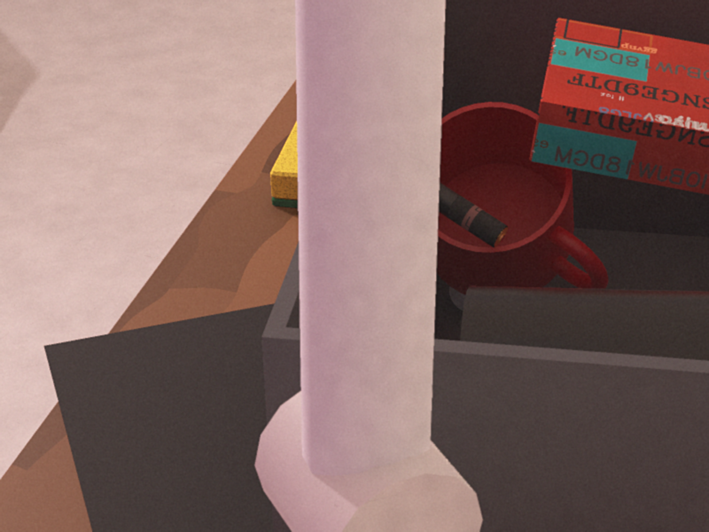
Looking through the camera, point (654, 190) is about 1086 mm away.
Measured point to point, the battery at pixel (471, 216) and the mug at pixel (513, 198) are 105 mm apart.
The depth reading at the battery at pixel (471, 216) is 923 mm.
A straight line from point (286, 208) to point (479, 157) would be 180 mm long.
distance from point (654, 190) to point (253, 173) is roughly 286 mm
